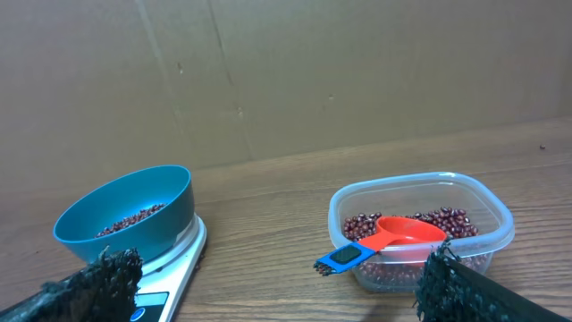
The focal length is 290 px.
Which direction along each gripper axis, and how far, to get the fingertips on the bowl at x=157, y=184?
Left: 196 mm / down: 149 mm / forward: 316 mm
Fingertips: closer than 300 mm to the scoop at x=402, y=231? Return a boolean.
True
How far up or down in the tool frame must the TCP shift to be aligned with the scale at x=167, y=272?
Down: 197 mm
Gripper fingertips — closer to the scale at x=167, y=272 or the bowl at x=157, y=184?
scale
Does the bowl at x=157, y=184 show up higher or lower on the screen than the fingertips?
Higher
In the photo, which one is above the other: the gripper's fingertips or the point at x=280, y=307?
The gripper's fingertips
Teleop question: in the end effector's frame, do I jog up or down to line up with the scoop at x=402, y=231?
Down
